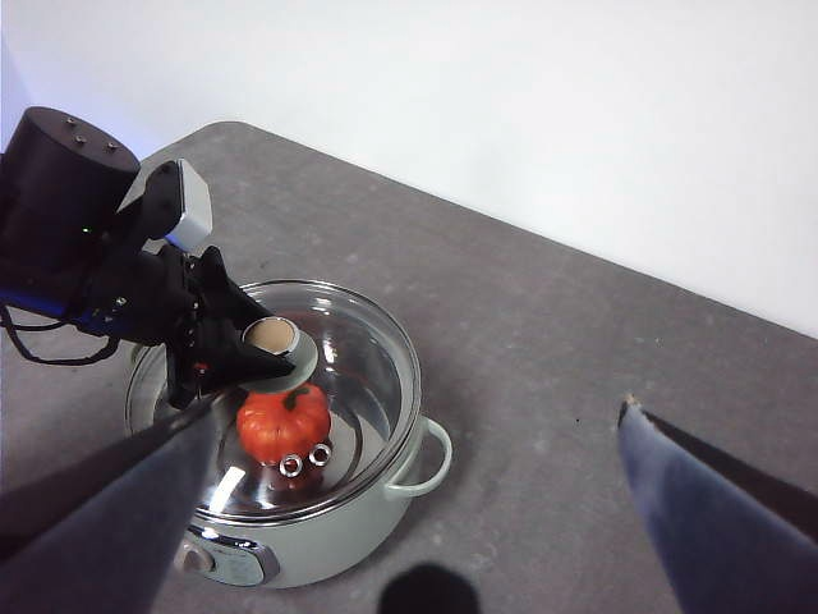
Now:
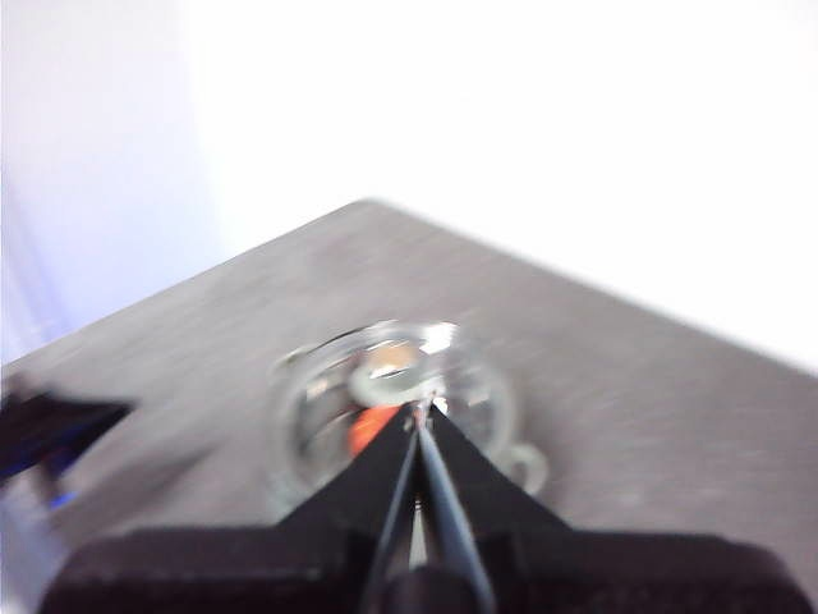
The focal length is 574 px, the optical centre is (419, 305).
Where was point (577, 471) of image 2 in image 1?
[483, 423]
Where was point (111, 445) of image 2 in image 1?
out of view
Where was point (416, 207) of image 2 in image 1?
[288, 129]
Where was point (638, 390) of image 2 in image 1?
[539, 329]
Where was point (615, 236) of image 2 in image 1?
[509, 161]
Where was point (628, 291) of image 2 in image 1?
[523, 219]
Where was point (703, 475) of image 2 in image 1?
[606, 413]
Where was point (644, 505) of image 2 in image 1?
[552, 452]
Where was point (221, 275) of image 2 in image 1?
hidden
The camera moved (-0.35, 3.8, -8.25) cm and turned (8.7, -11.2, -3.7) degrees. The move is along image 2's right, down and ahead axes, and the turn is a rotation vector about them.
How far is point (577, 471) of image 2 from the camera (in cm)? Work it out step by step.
In image 1: (483, 423)
Lens distortion: small
With the camera's turn undone = (483, 423) rotated by (-8.7, 11.2, 3.7) degrees = (595, 533)
Parallax in y = 533 − 471 = 62 px
Pixels from centre = 533 − 305 = 228 px
Depth = (focal length × move down − pixels from centre × move ahead) / parallax = (574 × 3.8 − 228 × (-8.25)) / 62 = (2181.2 − (-1881)) / 62 = 4062.2 / 62 = 65.5 cm
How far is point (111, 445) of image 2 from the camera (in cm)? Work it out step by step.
In image 1: out of view, so can't triangulate
Depth by eye ≈ 69.3 cm
